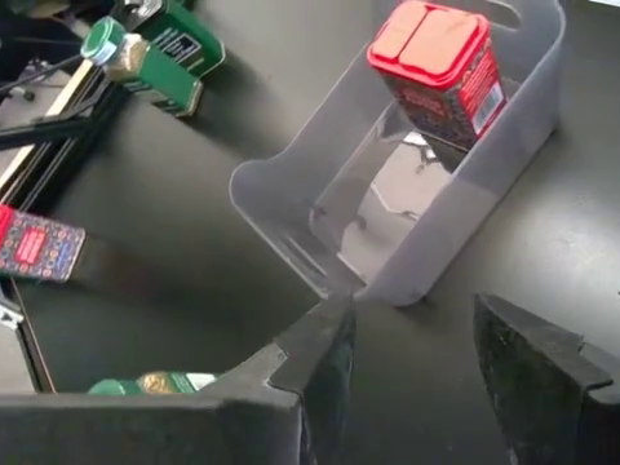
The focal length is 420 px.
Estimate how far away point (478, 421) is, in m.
0.26
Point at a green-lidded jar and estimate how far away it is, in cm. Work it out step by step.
Location: (138, 66)
Endpoints: (130, 90), (156, 49)
Apparent size = √((156 − 130)² + (90 − 49)²) = 49 px
True size ≈ 5.1 cm
Distance = focal length × true size ÷ apparent size = 420 × 5.1 ÷ 49 = 43.7 cm
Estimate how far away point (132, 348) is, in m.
0.41
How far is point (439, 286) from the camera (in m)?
0.29
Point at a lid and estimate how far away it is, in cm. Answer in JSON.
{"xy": [430, 36], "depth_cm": 23.3}
